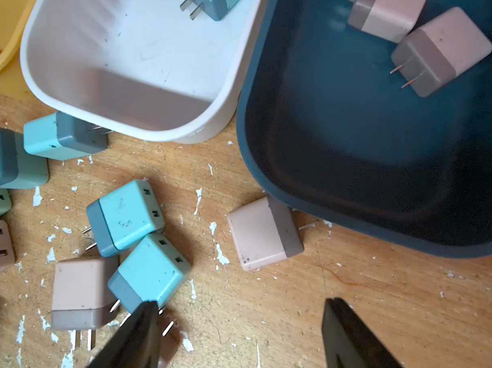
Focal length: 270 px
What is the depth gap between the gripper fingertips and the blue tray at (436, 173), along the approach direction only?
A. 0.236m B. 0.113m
B. 0.113m
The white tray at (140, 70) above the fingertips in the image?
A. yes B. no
A. yes
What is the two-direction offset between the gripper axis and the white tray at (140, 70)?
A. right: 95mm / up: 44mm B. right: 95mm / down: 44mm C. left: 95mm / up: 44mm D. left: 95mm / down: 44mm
C. left: 95mm / up: 44mm
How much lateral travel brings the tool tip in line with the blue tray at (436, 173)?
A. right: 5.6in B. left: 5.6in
A. right: 5.6in
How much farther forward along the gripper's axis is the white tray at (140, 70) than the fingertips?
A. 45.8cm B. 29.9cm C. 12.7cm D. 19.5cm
D. 19.5cm
